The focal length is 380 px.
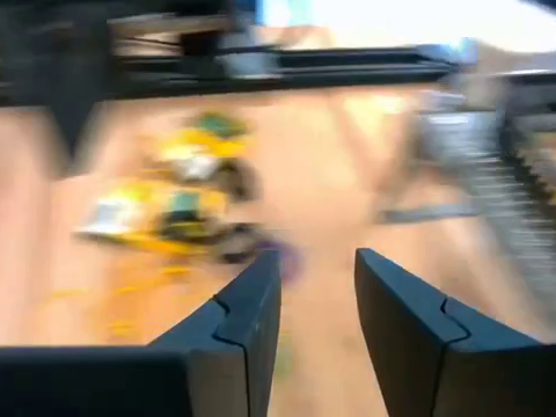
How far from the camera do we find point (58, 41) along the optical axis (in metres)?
0.181

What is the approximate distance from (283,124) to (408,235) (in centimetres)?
21.2

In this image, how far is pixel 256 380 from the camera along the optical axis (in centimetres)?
6.6

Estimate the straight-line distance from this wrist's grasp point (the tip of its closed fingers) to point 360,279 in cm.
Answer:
1.3

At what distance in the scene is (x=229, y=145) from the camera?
0.445m

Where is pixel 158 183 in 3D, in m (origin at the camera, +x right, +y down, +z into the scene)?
(-0.126, -0.026, 0.402)

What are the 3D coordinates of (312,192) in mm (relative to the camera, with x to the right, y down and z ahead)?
(38, -17, 418)

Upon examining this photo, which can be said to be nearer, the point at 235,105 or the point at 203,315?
the point at 203,315

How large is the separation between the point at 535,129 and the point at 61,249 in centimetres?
40.1

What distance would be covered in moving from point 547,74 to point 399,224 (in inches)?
7.59

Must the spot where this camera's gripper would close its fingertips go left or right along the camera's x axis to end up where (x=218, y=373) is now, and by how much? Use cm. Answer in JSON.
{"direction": "left", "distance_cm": 2.0}

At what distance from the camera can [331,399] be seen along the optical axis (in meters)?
0.290

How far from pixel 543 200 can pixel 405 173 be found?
0.213 m

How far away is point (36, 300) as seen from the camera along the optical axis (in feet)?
1.060

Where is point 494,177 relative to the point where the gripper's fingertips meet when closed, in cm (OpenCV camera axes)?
(13.8, -3.9, 15.0)

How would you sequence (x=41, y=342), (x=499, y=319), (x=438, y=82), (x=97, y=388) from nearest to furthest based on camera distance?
(x=97, y=388), (x=41, y=342), (x=499, y=319), (x=438, y=82)

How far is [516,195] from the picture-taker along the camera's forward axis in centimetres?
24.9

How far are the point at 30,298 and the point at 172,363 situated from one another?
14.09 inches

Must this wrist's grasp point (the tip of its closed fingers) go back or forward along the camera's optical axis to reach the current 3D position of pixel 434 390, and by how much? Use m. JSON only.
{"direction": "back", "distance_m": 0.046}

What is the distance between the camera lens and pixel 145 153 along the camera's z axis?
43.8 cm

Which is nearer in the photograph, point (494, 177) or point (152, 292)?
point (494, 177)

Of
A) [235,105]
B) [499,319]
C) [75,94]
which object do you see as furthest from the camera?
[235,105]

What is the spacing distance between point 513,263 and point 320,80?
390 millimetres

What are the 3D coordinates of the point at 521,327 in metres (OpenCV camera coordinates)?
(0.224, 0.109, 0.336)

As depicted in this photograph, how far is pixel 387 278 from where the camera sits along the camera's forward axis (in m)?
0.085

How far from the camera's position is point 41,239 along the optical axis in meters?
0.359

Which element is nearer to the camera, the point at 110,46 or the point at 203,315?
the point at 203,315
